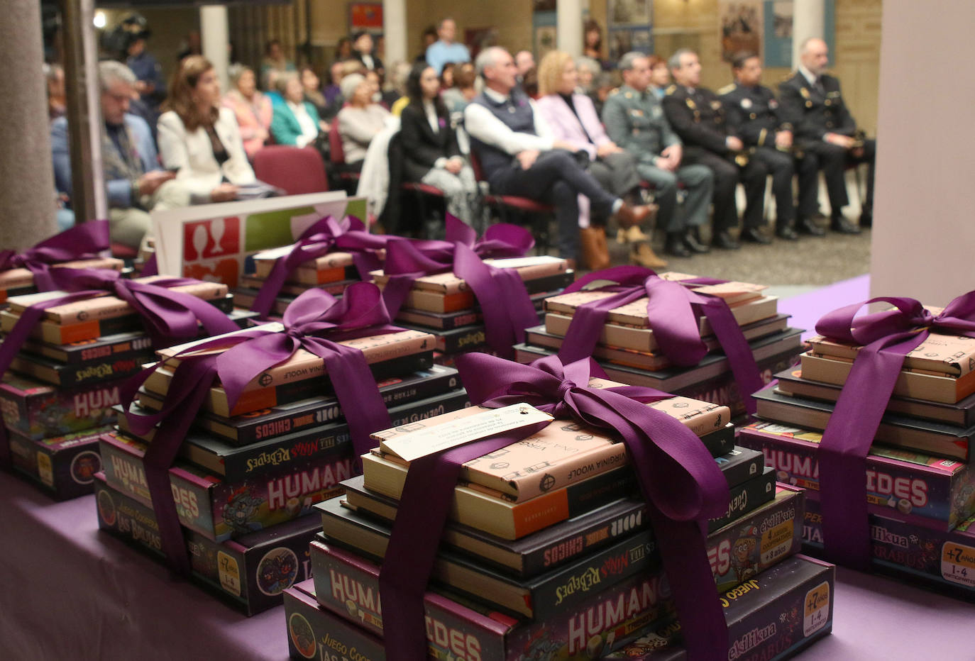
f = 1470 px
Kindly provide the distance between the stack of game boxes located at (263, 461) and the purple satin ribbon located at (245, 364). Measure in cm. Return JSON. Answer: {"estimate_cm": 9}
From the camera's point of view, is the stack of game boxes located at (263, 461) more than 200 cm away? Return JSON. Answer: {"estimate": false}
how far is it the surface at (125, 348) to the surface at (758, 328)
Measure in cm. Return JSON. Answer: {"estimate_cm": 70}
